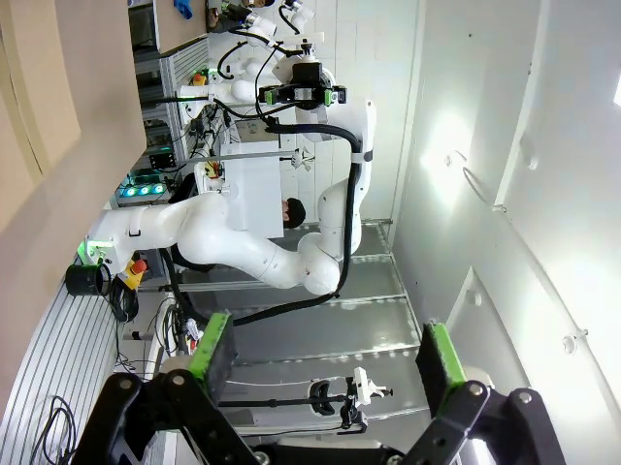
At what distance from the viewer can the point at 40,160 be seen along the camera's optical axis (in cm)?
35.2

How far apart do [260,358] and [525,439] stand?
324.6 centimetres

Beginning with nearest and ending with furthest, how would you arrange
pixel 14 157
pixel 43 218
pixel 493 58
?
1. pixel 14 157
2. pixel 43 218
3. pixel 493 58

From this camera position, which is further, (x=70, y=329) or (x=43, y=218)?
(x=70, y=329)

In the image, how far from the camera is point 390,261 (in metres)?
3.752

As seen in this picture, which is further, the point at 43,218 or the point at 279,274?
the point at 279,274

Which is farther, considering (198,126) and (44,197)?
(198,126)

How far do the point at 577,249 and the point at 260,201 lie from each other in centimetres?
174.5

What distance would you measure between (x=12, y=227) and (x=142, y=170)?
1.842 m

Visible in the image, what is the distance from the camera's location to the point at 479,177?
2.225 meters

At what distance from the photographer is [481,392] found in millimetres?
88

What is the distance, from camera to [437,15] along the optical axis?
7.892 feet

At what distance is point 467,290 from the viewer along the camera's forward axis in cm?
247.4

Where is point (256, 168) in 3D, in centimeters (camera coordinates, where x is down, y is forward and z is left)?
(-39.2, 194.2, 30.3)

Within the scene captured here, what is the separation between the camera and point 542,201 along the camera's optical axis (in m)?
1.614

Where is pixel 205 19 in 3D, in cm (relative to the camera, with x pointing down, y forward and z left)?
(-144.2, 194.5, 69.6)

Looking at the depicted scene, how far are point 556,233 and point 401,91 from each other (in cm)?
211.7

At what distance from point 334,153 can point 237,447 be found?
3.416 meters

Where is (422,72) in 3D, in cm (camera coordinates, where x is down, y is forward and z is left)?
(-151.6, 286.5, -102.5)

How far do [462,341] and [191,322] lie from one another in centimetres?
214.3

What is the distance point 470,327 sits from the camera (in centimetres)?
242.6

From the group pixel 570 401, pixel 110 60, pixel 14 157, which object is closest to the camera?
pixel 14 157

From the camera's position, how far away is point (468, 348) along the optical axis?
8.013 feet
